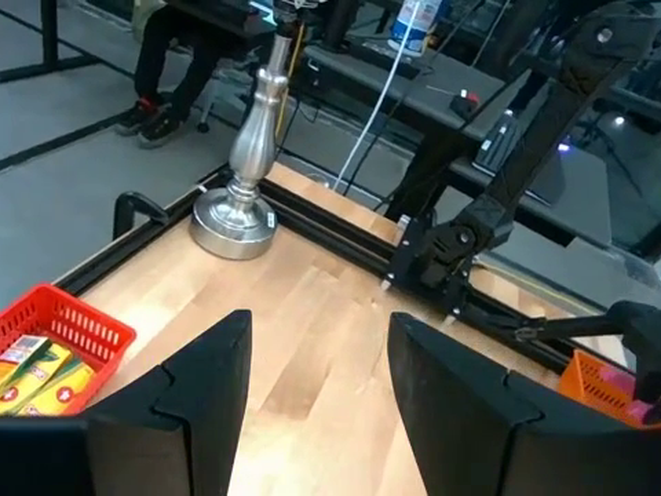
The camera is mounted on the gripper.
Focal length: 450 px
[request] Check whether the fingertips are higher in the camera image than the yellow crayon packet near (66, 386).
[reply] Yep.
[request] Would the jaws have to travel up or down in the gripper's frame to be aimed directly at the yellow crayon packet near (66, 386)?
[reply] Down.
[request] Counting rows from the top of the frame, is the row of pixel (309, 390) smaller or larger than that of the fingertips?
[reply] Larger.
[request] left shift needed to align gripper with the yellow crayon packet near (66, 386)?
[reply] Yep.
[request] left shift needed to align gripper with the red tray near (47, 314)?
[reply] Yep.
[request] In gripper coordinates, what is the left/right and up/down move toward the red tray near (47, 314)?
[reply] 24.5 cm to the left and 15.8 cm down.
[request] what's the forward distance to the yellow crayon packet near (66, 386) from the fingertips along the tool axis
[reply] Roughly 24.5 cm.
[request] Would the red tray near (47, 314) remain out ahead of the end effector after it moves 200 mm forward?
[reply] Yep.
